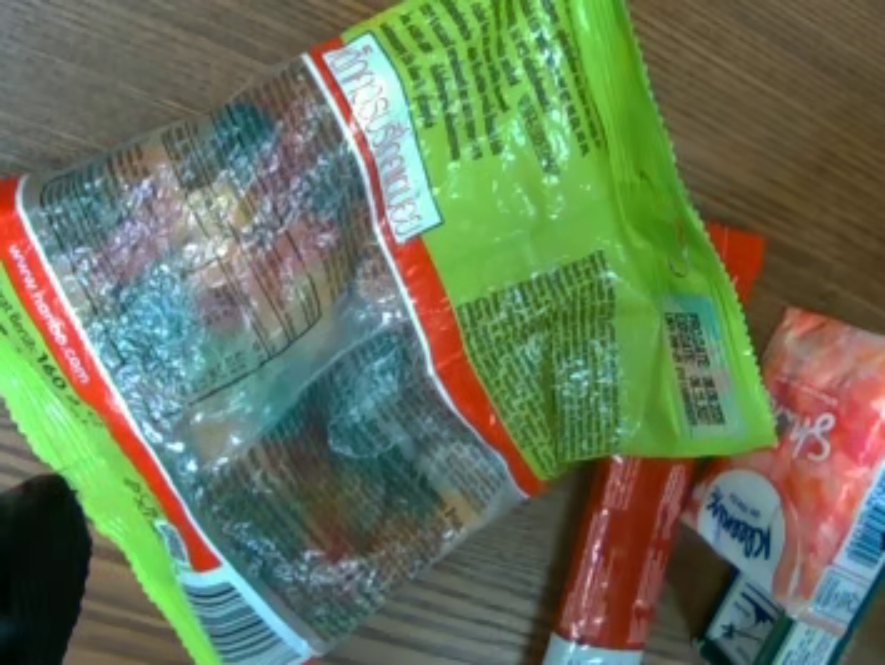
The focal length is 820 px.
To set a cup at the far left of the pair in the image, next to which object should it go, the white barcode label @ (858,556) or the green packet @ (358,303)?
The green packet.

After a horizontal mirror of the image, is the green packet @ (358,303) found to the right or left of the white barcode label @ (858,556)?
Right.

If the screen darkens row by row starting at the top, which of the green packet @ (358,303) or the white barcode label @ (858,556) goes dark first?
The green packet.

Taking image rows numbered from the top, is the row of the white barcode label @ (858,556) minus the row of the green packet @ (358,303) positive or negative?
Positive.

